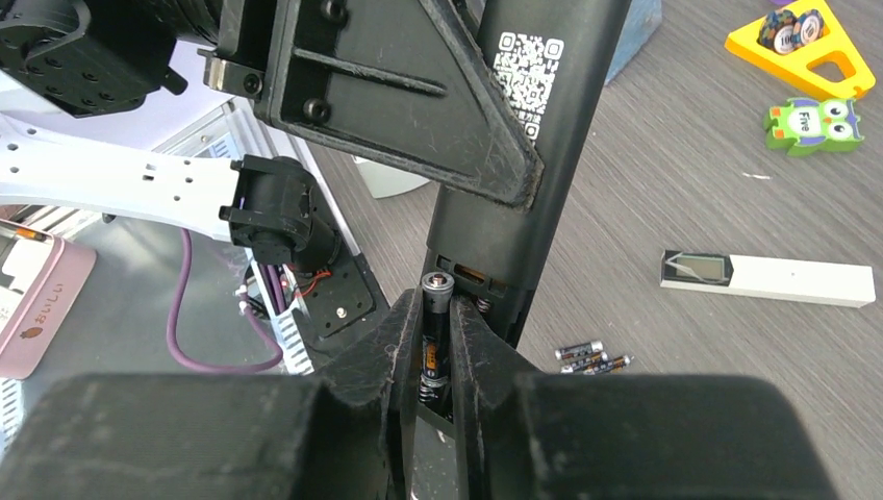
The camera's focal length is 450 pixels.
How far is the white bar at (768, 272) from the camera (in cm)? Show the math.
True size ≈ 3.4 cm
Edge pixels: (766, 298), (770, 257)
Size in pixels = sqrt((770 - 766)^2 + (298 - 257)^2) = 41 px
Distance from the camera = focal length * true size / size in pixels = 450 * 3.4 / 41 = 37.3 cm
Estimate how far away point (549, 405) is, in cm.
3.3
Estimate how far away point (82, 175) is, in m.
0.35
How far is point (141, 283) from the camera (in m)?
0.58
